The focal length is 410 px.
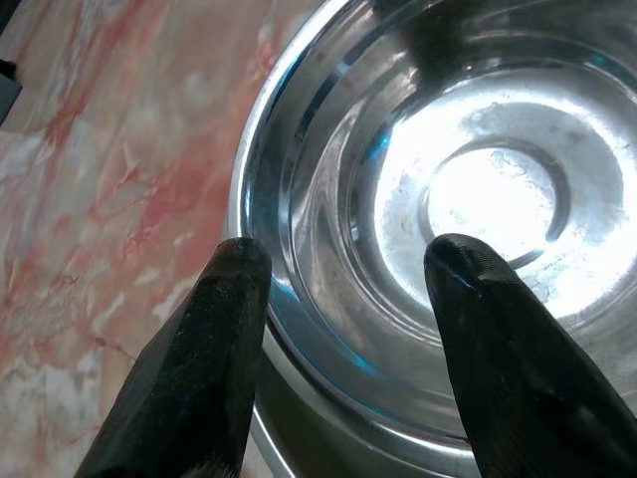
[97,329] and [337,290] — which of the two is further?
[97,329]

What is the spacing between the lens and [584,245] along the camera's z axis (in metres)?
0.126

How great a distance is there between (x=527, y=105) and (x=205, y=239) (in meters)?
0.166

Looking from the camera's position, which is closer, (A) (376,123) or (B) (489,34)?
(B) (489,34)

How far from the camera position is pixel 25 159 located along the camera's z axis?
422 millimetres

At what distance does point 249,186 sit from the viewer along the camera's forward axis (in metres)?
0.147

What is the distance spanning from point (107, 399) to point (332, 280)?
0.561 ft

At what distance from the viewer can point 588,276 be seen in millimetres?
123

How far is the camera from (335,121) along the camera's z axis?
0.163 metres

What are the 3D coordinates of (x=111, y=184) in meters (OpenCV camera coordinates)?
(-0.156, -0.040, 0.300)

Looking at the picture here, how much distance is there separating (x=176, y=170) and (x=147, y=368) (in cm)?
21.6

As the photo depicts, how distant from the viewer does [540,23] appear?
13.0cm

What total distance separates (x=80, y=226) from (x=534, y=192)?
313 mm

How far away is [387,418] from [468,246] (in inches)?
1.91

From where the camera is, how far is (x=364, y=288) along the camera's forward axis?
0.494 feet

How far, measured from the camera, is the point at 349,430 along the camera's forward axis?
0.106 meters

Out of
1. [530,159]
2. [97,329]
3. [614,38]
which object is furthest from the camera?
[97,329]

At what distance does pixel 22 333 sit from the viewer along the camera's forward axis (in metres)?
0.318

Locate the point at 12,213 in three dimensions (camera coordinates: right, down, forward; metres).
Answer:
(-0.309, -0.025, 0.401)

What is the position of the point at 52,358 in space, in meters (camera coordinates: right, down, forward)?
(-0.189, 0.084, 0.282)

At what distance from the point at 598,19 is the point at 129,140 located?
0.291 meters

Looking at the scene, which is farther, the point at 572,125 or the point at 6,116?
the point at 6,116

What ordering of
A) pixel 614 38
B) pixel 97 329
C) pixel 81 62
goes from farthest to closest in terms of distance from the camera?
1. pixel 81 62
2. pixel 97 329
3. pixel 614 38
